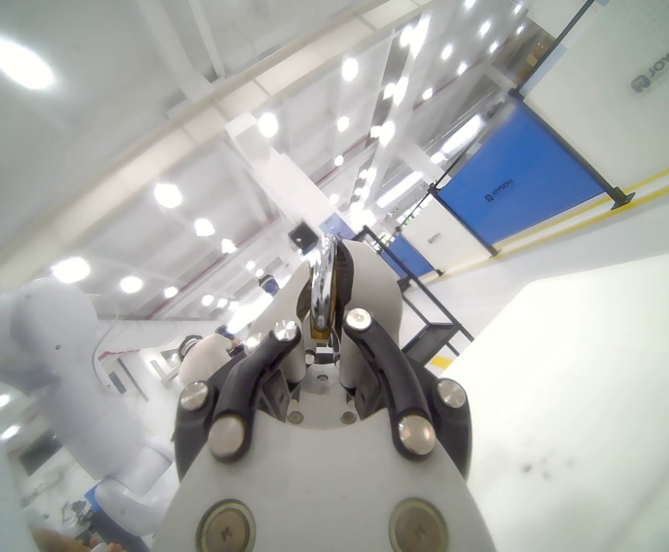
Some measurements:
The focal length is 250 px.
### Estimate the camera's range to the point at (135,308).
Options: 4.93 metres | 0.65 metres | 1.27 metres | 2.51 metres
4.93 metres

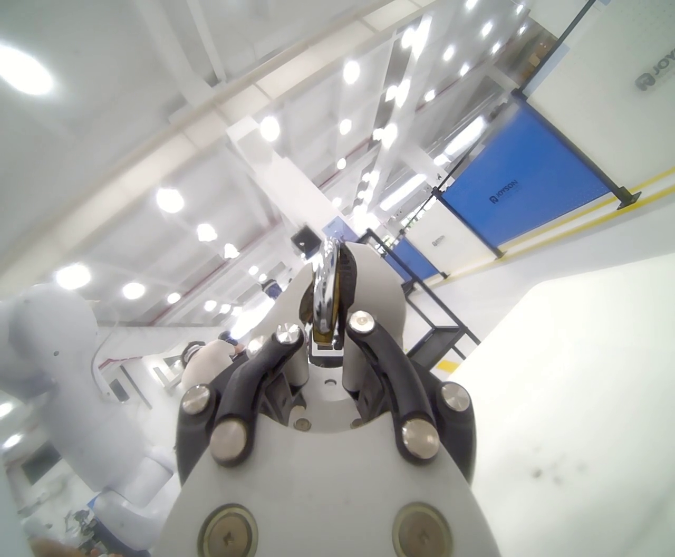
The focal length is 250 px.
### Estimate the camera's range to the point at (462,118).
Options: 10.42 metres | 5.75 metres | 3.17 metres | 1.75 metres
5.75 metres

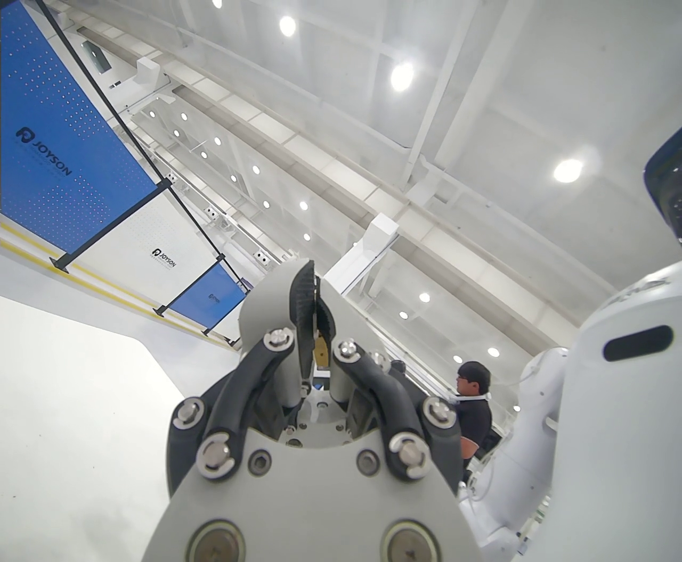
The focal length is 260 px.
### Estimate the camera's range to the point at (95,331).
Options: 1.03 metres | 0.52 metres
0.52 metres

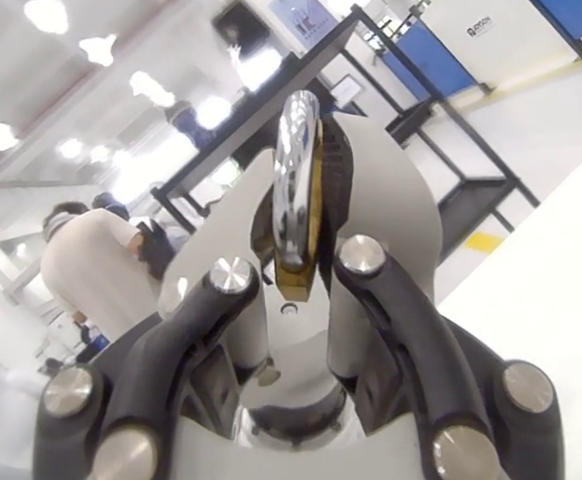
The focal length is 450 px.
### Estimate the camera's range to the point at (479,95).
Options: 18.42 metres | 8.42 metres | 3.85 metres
3.85 metres

